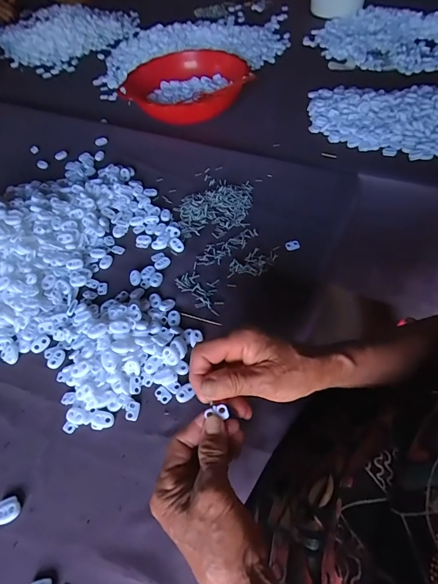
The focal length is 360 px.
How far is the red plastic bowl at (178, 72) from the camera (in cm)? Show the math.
Opposite edges: (120, 97), (250, 71)
Real size ~ 26.7 cm
Size in the image = sqrt((250 - 120)**2 + (97 - 71)**2) = 133 px
Distance from the camera = focal length * real size / size in the image = 360 * 26.7 / 133 = 72.3 cm
